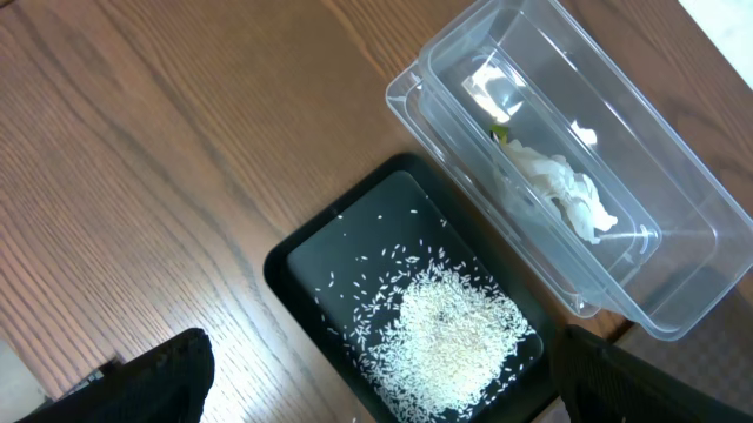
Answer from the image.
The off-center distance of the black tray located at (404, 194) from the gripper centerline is 26 millimetres right.
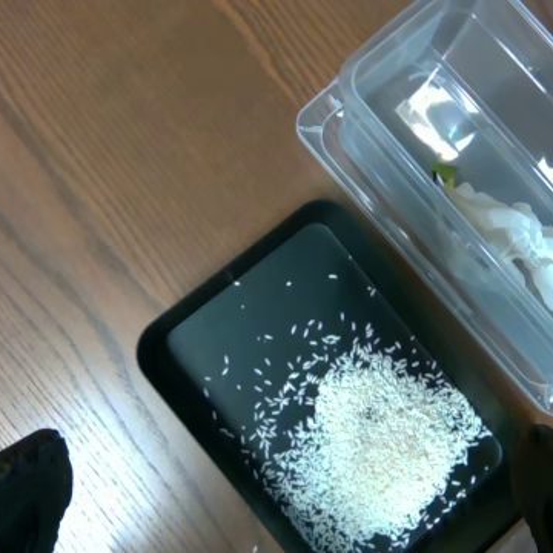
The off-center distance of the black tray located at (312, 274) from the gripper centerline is 19 millimetres right.
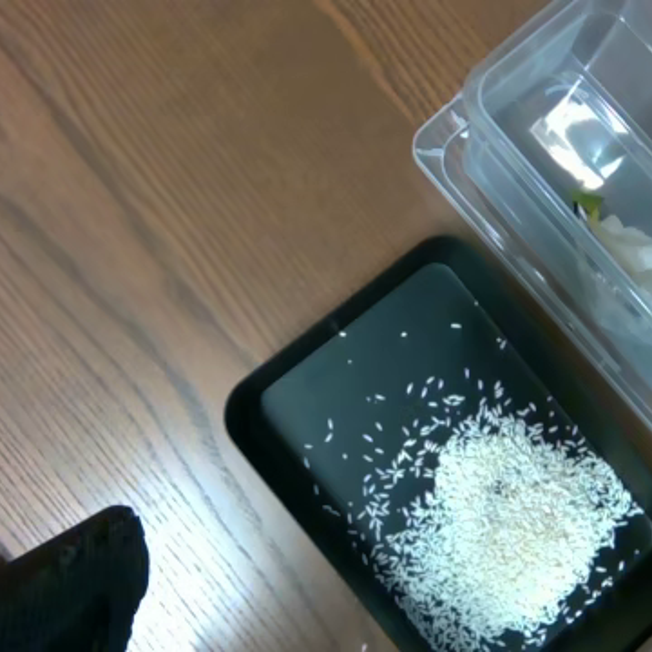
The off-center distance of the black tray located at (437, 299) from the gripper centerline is 23 millimetres right.
